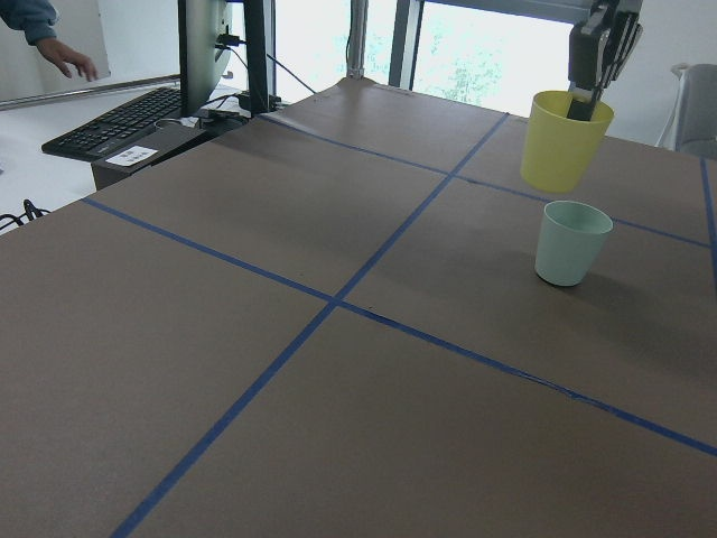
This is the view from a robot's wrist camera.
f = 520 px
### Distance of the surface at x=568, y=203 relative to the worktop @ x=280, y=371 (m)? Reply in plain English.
In the real scene, the worktop @ x=280, y=371 and the surface at x=568, y=203 are separated by 0.399 m, point to point.

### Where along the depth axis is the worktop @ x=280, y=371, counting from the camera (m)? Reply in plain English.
In camera coordinates, the worktop @ x=280, y=371 has a depth of 0.482 m.

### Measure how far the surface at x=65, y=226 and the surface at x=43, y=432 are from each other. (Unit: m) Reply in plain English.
distance from the surface at x=65, y=226 to the surface at x=43, y=432 is roughly 0.318 m

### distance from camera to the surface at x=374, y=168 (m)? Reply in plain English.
The surface at x=374, y=168 is at a depth of 0.856 m.

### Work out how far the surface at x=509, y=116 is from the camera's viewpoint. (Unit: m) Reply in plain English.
The distance between the lens and the surface at x=509, y=116 is 1.127 m.

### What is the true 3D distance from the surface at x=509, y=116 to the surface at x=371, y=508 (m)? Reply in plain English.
The vector from the surface at x=509, y=116 to the surface at x=371, y=508 has a length of 0.957 m.

